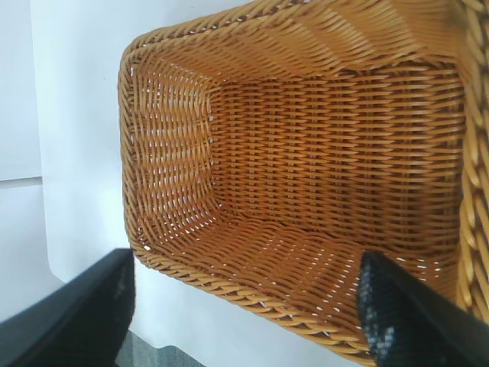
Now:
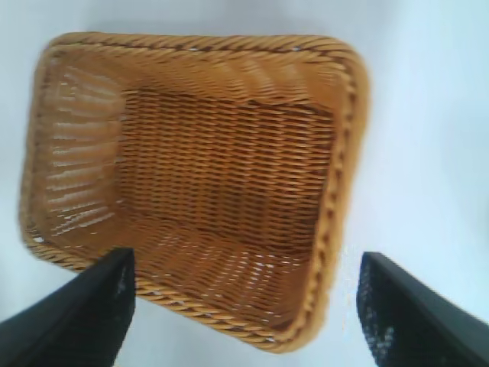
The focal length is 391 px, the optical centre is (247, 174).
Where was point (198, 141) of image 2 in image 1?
[289, 129]
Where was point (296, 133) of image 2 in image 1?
[409, 98]
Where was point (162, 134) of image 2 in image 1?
[250, 129]
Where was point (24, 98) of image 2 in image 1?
hidden
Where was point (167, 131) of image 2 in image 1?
[255, 123]
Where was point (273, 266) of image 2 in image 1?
hidden
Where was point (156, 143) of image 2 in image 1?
[246, 139]
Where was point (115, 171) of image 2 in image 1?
[212, 175]
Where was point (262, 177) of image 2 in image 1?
[372, 161]
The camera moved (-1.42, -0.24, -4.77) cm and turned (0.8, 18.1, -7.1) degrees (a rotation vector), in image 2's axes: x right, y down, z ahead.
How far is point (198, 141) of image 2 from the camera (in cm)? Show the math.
In image 1: (289, 129)
Lens distortion: small
Corrected for the turn = (289, 129) rotated by (-0.8, -18.1, 7.1) degrees = (170, 132)
Parallax in x = 170 - 198 = -28 px
Pixels from centre = 170 - 247 = -77 px
Depth = (focal length * move right - pixels from centre * move ahead) / parallax = (391 * (-1.42) - (-77) * (-4.77)) / (-28) = (-555.22 - 367.29) / (-28) = -922.51 / (-28) = 32.9 cm
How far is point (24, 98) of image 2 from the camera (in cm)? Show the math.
In image 1: hidden, so can't triangulate
Estimated depth: about 44.2 cm
